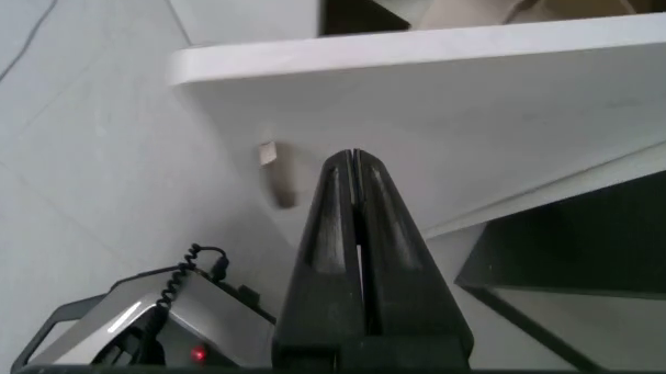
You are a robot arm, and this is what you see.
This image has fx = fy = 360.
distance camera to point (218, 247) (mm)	886
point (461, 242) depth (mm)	982
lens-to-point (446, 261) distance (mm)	980
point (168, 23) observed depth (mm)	928
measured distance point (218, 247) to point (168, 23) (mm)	605
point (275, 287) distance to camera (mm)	881
